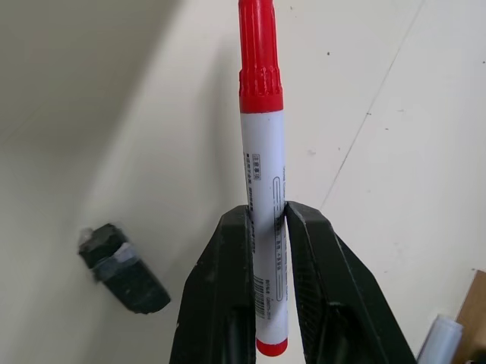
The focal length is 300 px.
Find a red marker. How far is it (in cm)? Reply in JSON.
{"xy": [263, 144], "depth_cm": 8.6}
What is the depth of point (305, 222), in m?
0.079
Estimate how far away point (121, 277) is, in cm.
10.8
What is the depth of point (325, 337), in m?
0.063
